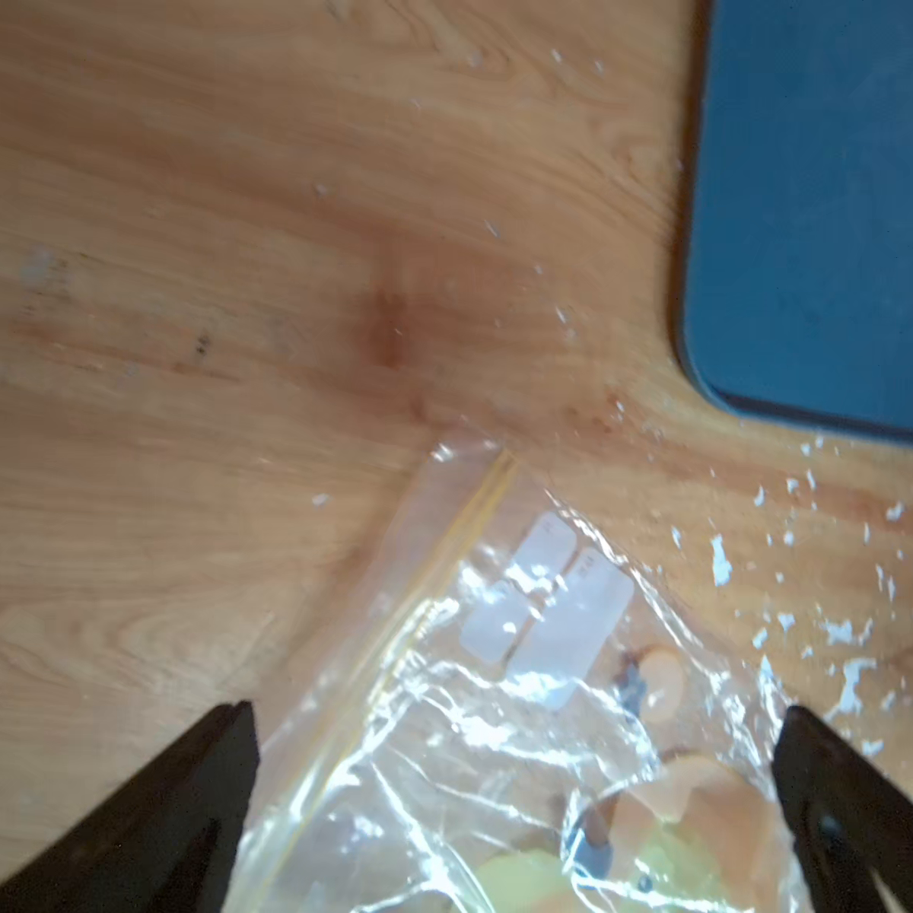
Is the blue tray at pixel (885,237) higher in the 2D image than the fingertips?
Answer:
yes
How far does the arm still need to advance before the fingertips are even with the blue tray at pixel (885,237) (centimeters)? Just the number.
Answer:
18.8
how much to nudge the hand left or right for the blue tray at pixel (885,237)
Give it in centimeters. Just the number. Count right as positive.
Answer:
17.0
